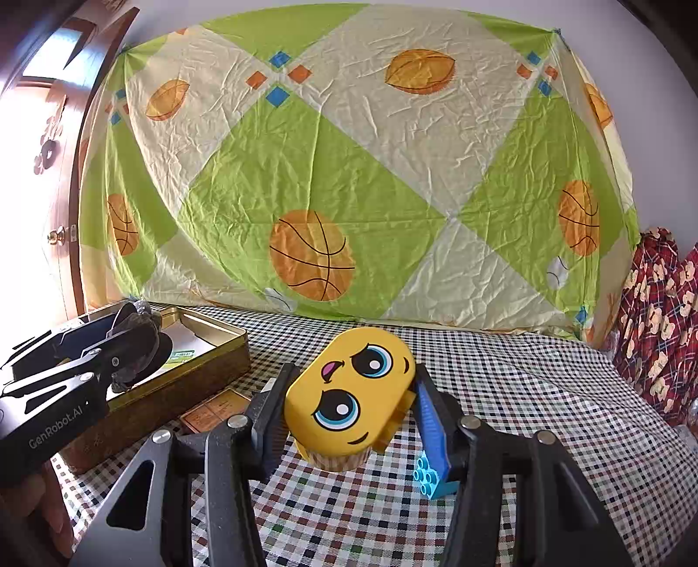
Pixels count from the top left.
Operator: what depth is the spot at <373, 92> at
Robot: The z-distance from the camera to the spot at <373, 92> is 0.371 meters.
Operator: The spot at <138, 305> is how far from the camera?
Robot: The depth of the spot at <138, 305> is 0.142 meters.
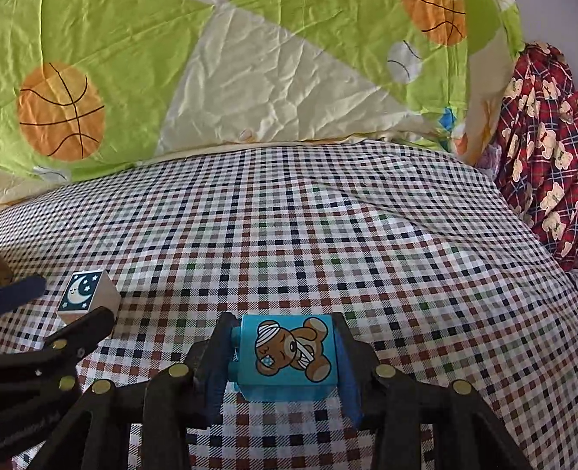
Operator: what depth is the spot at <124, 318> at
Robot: The z-distance from the camera to the spot at <124, 318> is 0.154 meters.
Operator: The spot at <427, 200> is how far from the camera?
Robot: The depth of the spot at <427, 200> is 0.267 meters.
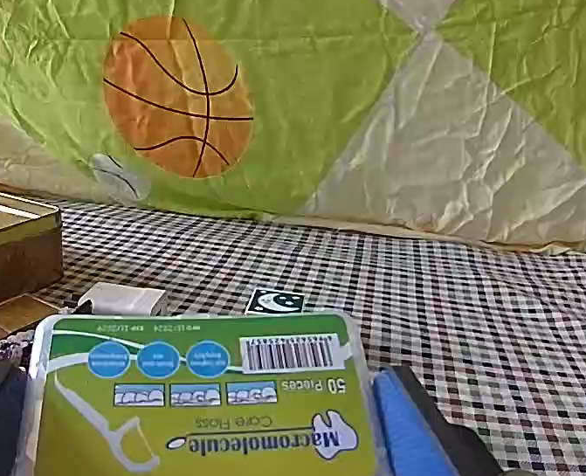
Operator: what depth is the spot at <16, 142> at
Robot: The z-distance from the camera to the spot at <16, 142> is 0.543 meters.
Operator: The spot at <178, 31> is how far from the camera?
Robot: The depth of the spot at <178, 31> is 0.483 meters.
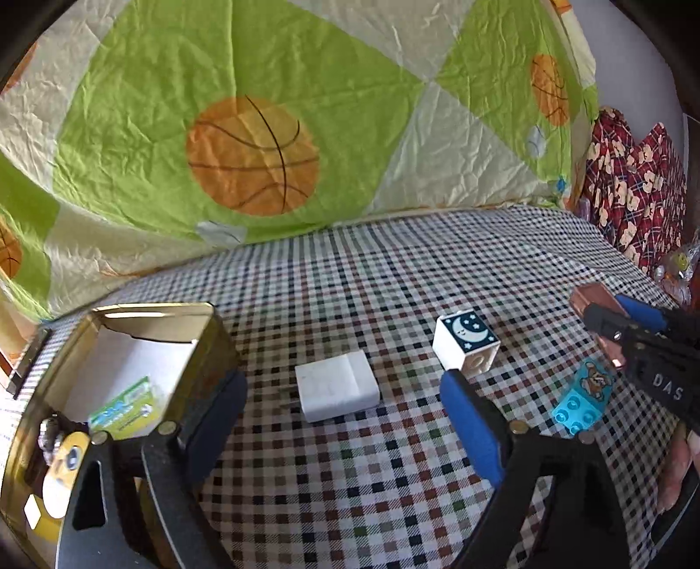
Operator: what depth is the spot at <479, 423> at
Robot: The z-distance from the camera to the spot at <479, 423> is 0.072 meters.
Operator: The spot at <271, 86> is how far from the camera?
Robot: The depth of the spot at <271, 86> is 0.219 meters.
